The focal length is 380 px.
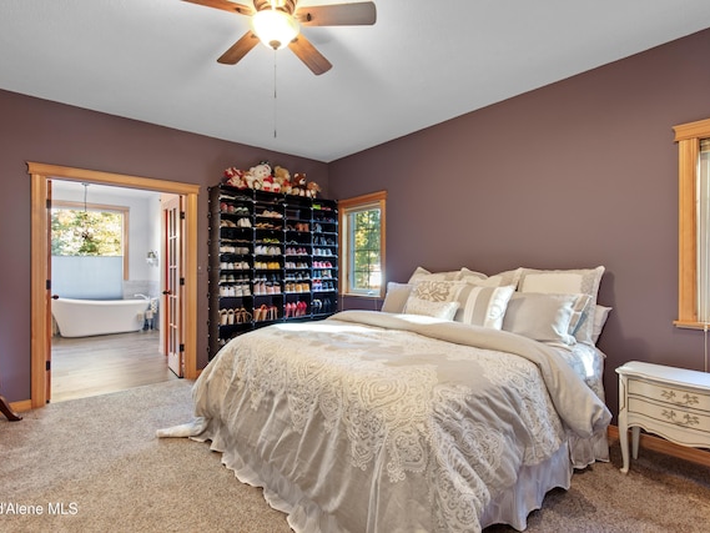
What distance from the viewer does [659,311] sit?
8.24 ft

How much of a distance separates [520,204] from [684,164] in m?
1.06

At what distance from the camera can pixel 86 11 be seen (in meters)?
2.11

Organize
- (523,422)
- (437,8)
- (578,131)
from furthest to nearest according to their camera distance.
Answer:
(578,131)
(437,8)
(523,422)

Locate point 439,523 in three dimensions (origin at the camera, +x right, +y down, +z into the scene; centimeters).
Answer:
(27, 83, 123)

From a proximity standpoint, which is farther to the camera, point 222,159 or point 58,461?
point 222,159

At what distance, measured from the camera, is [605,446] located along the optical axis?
2.35 metres

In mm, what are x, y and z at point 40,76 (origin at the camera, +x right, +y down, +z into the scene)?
(-2387, -1440, 2826)

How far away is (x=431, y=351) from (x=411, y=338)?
12.6 inches

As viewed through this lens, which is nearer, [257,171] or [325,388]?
[325,388]

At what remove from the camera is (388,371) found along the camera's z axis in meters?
1.62

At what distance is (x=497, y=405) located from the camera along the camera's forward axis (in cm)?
155

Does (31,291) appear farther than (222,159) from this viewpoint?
No

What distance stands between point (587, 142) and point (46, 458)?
423 centimetres

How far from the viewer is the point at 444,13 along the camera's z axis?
2162mm

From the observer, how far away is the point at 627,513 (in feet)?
6.02

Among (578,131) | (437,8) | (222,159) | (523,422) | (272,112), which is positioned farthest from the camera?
(222,159)

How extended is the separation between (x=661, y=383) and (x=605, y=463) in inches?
24.6

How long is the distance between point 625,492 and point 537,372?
35.1 inches

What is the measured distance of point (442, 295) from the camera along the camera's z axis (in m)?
2.89

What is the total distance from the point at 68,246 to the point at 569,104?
323 inches

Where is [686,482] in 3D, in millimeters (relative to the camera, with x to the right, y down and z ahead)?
(1826, 1188, 2119)

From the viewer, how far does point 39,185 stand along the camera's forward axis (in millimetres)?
3195
